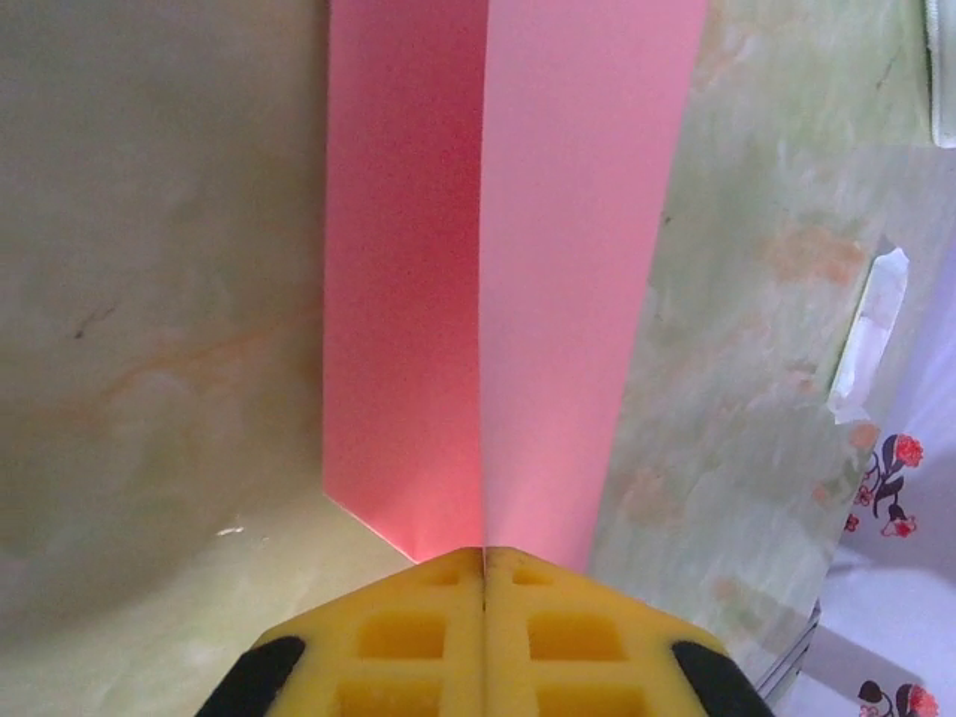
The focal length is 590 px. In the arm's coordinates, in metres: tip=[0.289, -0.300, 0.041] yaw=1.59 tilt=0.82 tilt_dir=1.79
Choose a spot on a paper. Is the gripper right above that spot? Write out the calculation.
Paper: pixel (885, 290)
Where the gripper would land: (381, 476)
Gap right in the picture ≈ 0.377 m
Gap up in the picture ≈ -0.027 m (measured in the arm's xy plane; from this camera angle, the point appears above the landing spot)
Picture right, in the arm's axes = (cos(yaw), sin(yaw)) = (cos(1.59), sin(1.59)) = (-0.019, 1.000)
Picture up, in the arm's axes = (-sin(yaw), cos(yaw)) = (-1.000, -0.019)
Move = gap right × picture right + gap up × picture up = 0.377 × (-0.019, 1.000) + (-0.027) × (-1.000, -0.019) = (0.020, 0.378) m
Goal = tip + move = (0.289, -0.300) + (0.020, 0.378) = (0.309, 0.078) m
Distance to move = √(0.020² + 0.378²) = 0.379 m
Lined up (within 0.02 m)? 0.379 ≥ 0.02, so no
